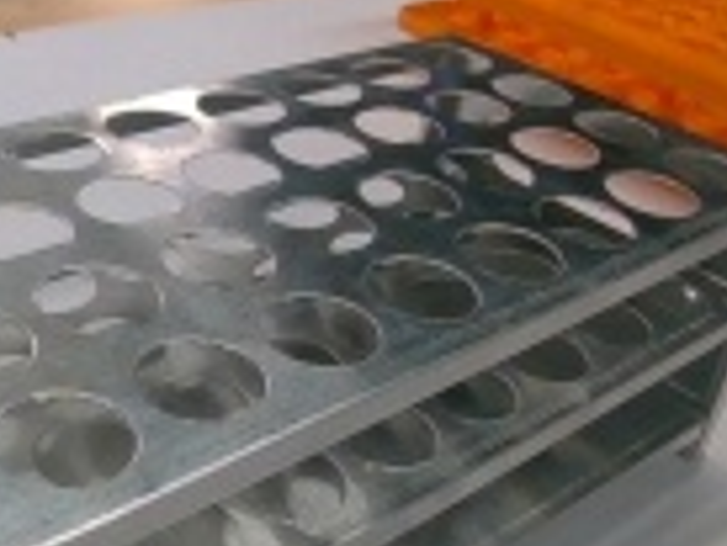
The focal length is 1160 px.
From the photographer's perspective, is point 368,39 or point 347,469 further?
point 368,39

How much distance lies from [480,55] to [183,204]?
0.392ft

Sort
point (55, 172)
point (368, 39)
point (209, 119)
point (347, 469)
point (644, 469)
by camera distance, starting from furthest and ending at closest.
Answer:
point (368, 39)
point (644, 469)
point (209, 119)
point (55, 172)
point (347, 469)

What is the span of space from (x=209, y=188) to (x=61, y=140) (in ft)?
0.107

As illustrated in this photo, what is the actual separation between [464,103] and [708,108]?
0.184 meters

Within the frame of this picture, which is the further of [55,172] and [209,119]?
[209,119]

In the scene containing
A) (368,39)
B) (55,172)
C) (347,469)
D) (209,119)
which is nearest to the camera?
(347,469)

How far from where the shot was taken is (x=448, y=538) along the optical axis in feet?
0.702

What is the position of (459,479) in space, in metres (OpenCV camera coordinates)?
(0.016, 0.036, 0.198)

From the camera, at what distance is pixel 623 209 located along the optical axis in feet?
0.756

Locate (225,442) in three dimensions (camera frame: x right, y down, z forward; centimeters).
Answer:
(-1.8, 2.2, 14.9)

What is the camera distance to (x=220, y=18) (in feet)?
1.699

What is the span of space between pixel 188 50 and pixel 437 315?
0.322 metres

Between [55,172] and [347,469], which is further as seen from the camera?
[55,172]

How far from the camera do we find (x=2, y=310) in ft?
0.537

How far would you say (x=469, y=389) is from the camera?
198 millimetres

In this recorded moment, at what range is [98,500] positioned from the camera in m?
0.135

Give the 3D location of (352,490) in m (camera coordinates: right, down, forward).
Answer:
(-0.002, 0.034, 0.177)

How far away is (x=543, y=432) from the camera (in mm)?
215

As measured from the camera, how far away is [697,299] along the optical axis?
0.808 ft

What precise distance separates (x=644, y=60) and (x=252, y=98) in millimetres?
208

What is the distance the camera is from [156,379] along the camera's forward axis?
0.156 m
